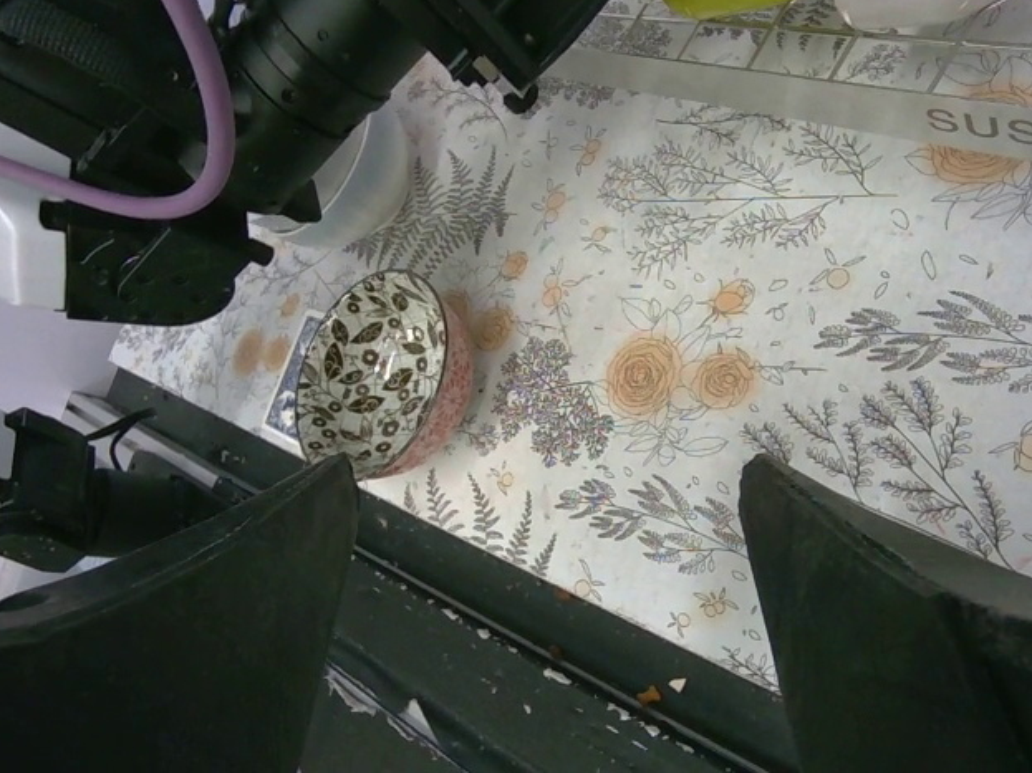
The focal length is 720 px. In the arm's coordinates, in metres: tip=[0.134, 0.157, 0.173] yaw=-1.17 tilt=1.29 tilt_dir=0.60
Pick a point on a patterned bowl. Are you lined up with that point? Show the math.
Patterned bowl: at (385, 368)
Spot straight below the gripper: (804, 551)
Offset right in the picture ≈ -0.229 m
Offset up in the picture ≈ 0.123 m
Picture right, in the arm's axes = (cos(yaw), sin(yaw)) = (cos(-1.17), sin(-1.17)) = (0.390, -0.921)
Picture up, in the arm's axes = (-sin(yaw), cos(yaw)) = (0.921, 0.390)
Move = offset right × picture right + offset up × picture up = -0.229 × (0.390, -0.921) + 0.123 × (0.921, 0.390) = (0.024, 0.259) m
Goal = tip + move = (0.134, 0.157) + (0.024, 0.259) = (0.158, 0.416) m
Length of the move = √(0.024² + 0.259²) = 0.260 m
Lined up (within 0.02 m)? 0.260 ≥ 0.02, so no
